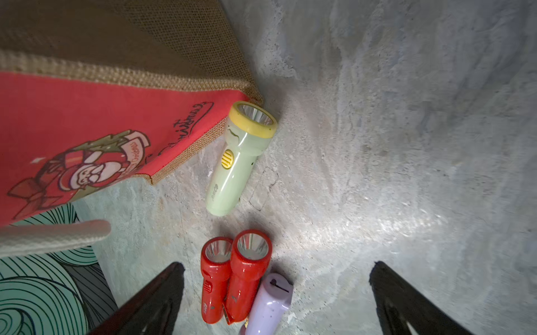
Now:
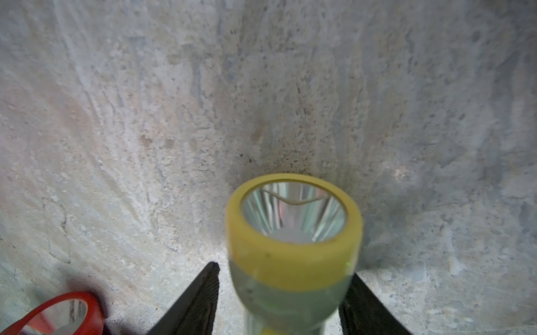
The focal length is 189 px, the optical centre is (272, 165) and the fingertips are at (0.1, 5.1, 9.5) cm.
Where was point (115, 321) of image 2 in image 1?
[272, 258]
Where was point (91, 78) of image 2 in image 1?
[345, 107]
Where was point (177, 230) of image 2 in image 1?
[360, 207]
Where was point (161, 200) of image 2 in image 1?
[358, 185]
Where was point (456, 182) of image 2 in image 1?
out of view
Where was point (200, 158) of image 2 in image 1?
[403, 166]
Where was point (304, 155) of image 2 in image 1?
[492, 180]
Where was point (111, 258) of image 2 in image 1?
[295, 214]
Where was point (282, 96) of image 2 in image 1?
[489, 141]
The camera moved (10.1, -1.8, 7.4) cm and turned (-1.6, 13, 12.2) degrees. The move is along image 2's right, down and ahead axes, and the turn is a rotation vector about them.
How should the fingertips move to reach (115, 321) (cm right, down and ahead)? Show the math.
In image 1: (272, 258)
Lens distortion: small
With the camera's turn undone = (272, 258) rotated by (1.6, -13, -12.2) degrees = (248, 255)
Shift in x = 248 - 115 = 133 px
Pixels from centre = 248 - 272 = -24 px
Depth = (focal length · move right - pixels from centre · move ahead) / shift = (189 · 10.1 - (-24) · 7.4) / 133 = (1908.9 - (-177.6)) / 133 = 2086.5 / 133 = 15.7 cm
Right of the camera ≈ -13.1 cm
Down from the camera ≈ 12.2 cm
From the fingertips = (right, down, depth) - fingertips = (-13.1, 12.2, 15.7) - (0.1, 5.1, 9.5) = (-13.2, 7.1, 6.2) cm
Would the fingertips close on that exact spot? no
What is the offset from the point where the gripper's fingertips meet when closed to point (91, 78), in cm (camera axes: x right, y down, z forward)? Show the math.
In image 1: (345, 107)
Lens distortion: small
With the camera's turn undone = (345, 107) rotated by (1.6, -13, -12.2) degrees = (286, 95)
Shift in x = 286 - 91 = 195 px
Pixels from centre = 286 - 272 = 14 px
Depth = (focal length · move right - pixels from centre · move ahead) / shift = (189 · 10.1 - 14 · 7.4) / 195 = (1908.9 - 103.6) / 195 = 1805.3 / 195 = 9.3 cm
Right of the camera ≈ -8.9 cm
Down from the camera ≈ -4.0 cm
From the fingertips = (right, down, depth) - fingertips = (-8.9, -4.0, 9.3) - (0.1, 5.1, 9.5) = (-9.0, -9.1, -0.2) cm
Would the fingertips close on that exact spot? no
